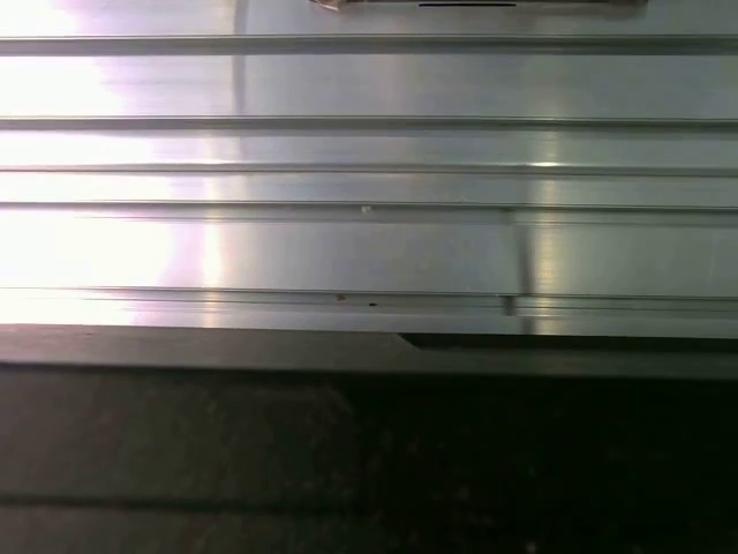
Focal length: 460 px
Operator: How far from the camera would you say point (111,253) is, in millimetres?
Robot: about 187mm
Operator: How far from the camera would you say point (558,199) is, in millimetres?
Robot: about 179mm
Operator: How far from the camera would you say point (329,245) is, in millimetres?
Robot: about 185mm
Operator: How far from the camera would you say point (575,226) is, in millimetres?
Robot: about 179mm
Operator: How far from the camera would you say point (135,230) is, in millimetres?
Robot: about 187mm
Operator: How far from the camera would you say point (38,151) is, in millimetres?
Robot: about 185mm
